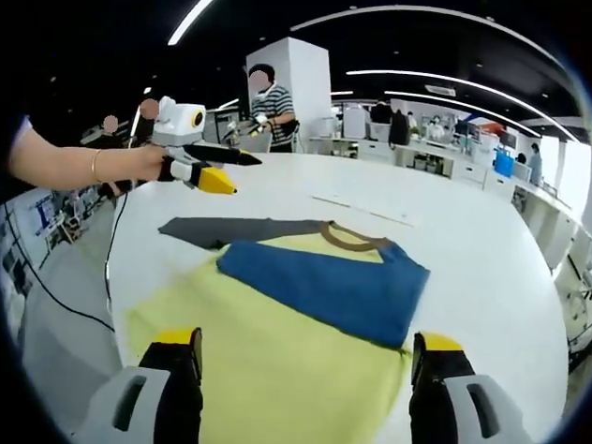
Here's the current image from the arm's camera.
> So how far away from us is pixel (137, 192) in this picture?
Approx. 1074 mm.
> Which one is closer up, pixel (408, 130) or pixel (258, 307)?
Pixel (258, 307).
> Which one is more distant from the lens: pixel (150, 312) or pixel (354, 359)?
Pixel (150, 312).
> What's the depth to pixel (328, 351)?
Approx. 180 mm.
> Depth of pixel (379, 146) from the viewer?
Approx. 2068 mm.
